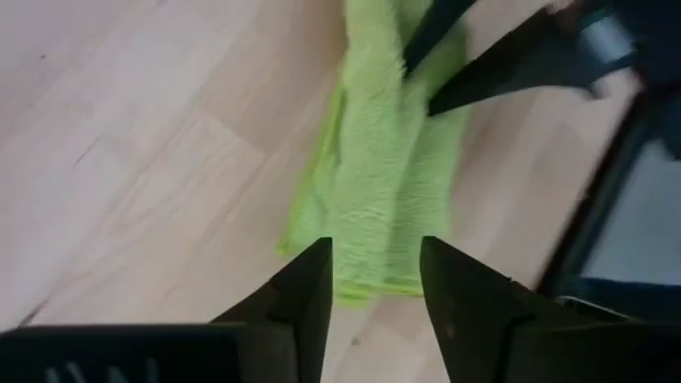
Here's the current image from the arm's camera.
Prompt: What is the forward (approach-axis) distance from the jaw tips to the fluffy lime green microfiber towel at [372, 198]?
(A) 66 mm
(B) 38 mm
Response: (A)

